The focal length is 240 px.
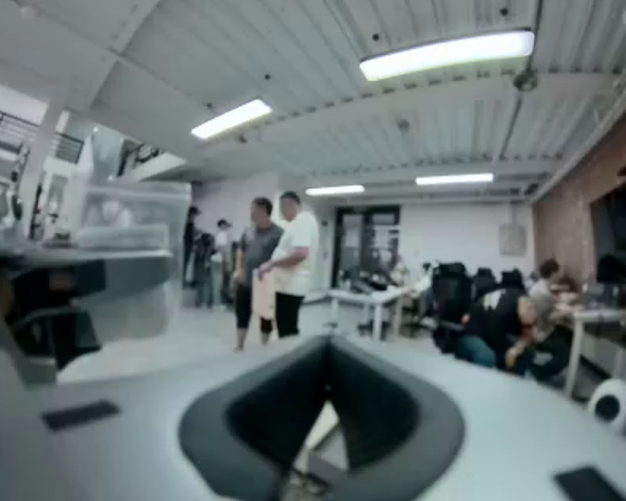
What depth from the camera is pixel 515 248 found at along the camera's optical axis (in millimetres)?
4162

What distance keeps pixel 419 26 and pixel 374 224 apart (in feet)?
15.416

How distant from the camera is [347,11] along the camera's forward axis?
1244mm

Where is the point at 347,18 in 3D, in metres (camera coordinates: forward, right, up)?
(1.301, 0.241, 1.762)

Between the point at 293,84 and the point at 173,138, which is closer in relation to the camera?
the point at 293,84

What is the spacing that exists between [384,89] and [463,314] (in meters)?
2.368

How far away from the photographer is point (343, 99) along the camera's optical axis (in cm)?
234.5

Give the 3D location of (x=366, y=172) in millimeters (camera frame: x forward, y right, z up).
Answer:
(4358, 1045, 1519)

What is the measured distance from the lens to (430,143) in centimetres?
304.4

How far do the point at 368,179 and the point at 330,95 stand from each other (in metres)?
2.246

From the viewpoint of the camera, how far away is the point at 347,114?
2.364 meters

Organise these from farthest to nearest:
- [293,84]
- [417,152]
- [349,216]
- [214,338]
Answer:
[349,216] > [417,152] > [214,338] > [293,84]

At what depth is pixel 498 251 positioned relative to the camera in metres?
4.355

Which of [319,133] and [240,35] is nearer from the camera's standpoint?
[240,35]

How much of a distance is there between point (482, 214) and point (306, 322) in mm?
4421

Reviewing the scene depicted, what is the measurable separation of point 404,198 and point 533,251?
312.3cm

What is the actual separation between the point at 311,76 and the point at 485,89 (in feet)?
5.678

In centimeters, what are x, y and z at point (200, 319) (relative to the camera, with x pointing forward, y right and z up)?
(340.7, -168.7, -105.6)

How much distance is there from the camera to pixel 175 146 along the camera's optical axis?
152.64 inches

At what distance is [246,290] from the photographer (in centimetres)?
224.5

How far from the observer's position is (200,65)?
1895 millimetres

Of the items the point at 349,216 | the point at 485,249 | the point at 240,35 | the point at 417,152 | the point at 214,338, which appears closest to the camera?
the point at 240,35

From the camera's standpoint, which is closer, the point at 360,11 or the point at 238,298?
the point at 360,11
